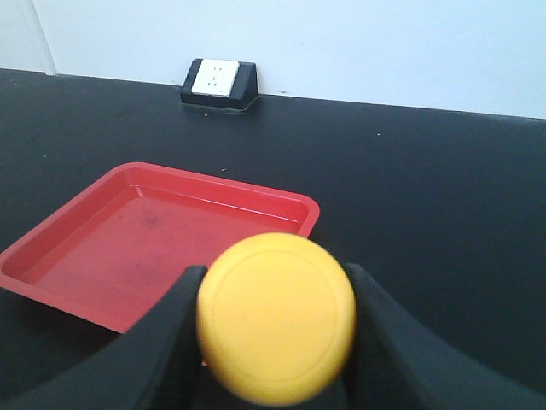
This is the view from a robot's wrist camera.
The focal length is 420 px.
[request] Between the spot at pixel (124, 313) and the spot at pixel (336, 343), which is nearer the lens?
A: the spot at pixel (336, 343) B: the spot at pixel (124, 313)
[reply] A: the spot at pixel (336, 343)
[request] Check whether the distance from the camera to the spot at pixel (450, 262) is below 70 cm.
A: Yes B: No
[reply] A: Yes
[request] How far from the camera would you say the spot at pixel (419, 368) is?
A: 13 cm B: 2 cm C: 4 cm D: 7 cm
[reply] D: 7 cm
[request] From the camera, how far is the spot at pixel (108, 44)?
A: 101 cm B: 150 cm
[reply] A: 101 cm
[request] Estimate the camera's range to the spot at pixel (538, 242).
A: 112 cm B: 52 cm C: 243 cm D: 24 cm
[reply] B: 52 cm
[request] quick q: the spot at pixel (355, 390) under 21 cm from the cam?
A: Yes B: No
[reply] A: Yes
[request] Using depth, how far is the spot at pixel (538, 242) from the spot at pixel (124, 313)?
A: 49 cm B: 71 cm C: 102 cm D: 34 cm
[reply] A: 49 cm
